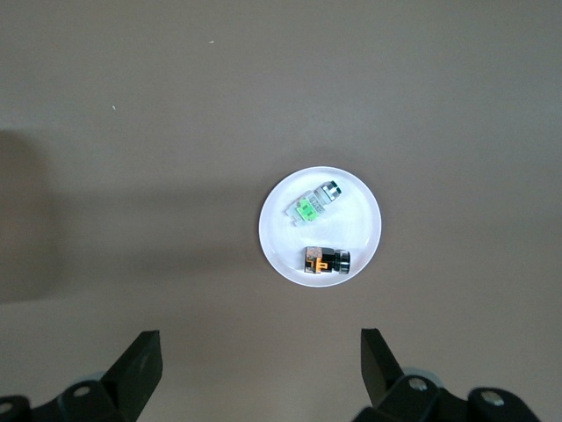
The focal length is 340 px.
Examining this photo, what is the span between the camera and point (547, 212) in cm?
53.6

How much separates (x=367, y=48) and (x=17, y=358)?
2.352ft

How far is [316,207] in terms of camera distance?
19.19 inches

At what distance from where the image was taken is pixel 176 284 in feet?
1.732

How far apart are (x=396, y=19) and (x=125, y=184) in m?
0.458

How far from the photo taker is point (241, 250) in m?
0.524

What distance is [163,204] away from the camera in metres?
0.507

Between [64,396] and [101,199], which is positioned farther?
[101,199]

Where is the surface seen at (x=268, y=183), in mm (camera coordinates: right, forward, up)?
(-22, 509, 43)

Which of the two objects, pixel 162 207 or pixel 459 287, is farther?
pixel 459 287

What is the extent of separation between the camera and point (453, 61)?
1.614ft

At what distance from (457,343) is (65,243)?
2.127 feet

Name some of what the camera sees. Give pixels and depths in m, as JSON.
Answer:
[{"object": "plate", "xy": [356, 221], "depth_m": 0.521}, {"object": "white-and-green component", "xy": [308, 210], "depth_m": 0.489}, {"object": "orange switch", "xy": [326, 260], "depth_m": 0.496}]

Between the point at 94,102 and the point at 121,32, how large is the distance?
0.103 meters

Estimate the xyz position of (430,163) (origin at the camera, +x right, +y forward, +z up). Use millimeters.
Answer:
(225, 516, 74)

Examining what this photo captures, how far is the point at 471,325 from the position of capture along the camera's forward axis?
0.564m

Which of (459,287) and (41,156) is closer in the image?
(41,156)

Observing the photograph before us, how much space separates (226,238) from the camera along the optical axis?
0.520 meters
